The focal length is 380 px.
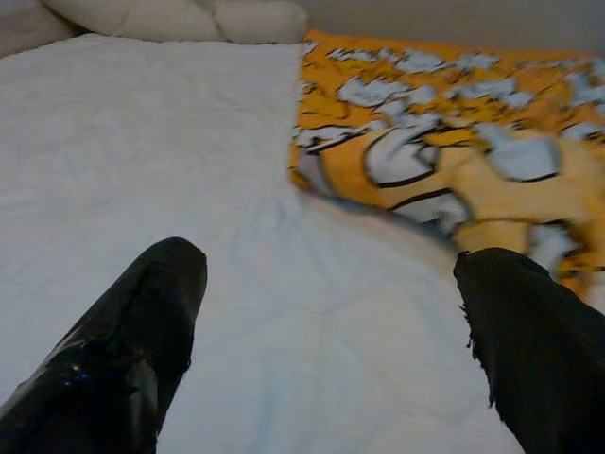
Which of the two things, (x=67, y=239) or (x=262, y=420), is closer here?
(x=262, y=420)

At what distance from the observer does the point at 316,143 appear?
1.795ft

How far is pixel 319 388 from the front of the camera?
27.5 centimetres

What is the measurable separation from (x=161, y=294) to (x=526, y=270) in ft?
0.250

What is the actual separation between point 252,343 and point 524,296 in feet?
0.822

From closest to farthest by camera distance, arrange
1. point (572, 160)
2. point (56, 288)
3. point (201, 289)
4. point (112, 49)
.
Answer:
point (201, 289)
point (56, 288)
point (572, 160)
point (112, 49)

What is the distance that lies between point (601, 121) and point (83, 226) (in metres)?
0.842

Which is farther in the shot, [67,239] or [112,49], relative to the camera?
[112,49]

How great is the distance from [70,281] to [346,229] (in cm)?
26.8

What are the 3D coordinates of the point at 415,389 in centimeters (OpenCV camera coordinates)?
(8.2, 11.7, 27.4)

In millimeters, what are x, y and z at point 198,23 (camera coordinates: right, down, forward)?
(-298, -588, 1111)

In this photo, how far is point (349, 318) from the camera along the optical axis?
0.319 meters

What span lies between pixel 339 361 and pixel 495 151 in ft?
0.847

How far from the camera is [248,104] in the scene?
712 millimetres

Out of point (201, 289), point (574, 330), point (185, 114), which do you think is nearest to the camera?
point (574, 330)

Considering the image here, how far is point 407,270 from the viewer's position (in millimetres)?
363

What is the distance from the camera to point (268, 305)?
1.077 feet

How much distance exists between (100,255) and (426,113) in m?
0.530

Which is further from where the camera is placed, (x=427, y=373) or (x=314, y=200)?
(x=314, y=200)

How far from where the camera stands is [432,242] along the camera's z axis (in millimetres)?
393

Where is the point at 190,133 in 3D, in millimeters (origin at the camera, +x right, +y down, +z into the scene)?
(-173, -143, 601)

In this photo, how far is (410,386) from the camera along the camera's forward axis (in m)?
0.275

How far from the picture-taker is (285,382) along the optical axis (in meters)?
0.277
